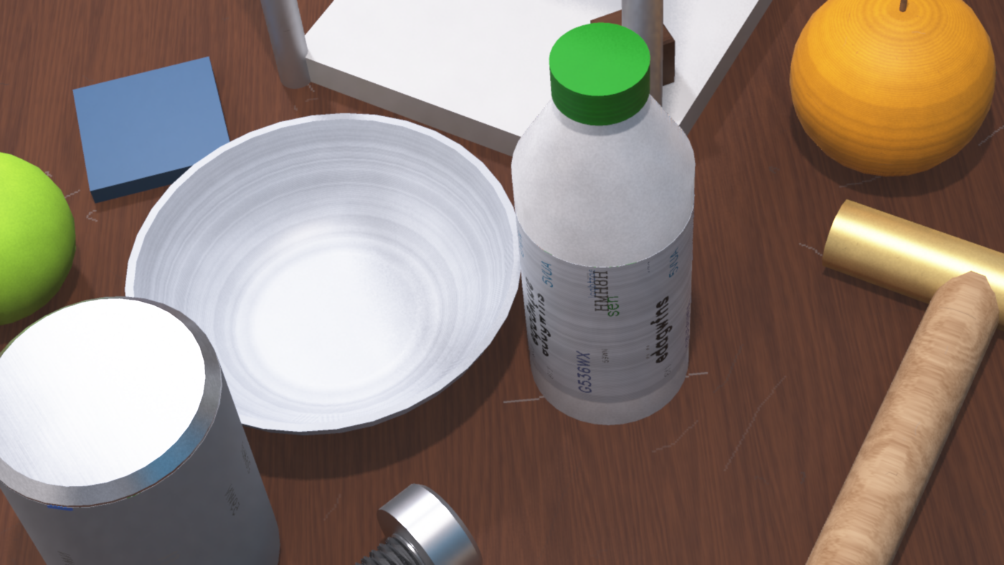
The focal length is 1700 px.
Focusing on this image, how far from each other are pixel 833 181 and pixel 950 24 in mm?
80

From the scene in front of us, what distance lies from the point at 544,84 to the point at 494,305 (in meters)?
0.121

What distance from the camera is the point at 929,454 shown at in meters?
0.573

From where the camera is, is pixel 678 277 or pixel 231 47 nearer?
pixel 678 277

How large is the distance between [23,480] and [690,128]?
0.320m

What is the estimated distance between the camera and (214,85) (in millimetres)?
717

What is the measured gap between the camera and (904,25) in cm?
62.3

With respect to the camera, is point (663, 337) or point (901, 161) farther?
point (901, 161)

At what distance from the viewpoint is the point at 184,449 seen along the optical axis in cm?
49.1

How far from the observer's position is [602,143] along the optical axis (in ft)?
1.678

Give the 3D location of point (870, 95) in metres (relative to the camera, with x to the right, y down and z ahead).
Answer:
(0.135, -0.069, 0.622)

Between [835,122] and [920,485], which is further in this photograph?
[835,122]

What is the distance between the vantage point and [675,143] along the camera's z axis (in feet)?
1.737

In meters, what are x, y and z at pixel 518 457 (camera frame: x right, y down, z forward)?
(0.006, 0.062, 0.607)

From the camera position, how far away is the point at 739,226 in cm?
66.3

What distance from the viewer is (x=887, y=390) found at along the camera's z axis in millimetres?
613

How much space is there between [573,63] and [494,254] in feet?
0.459
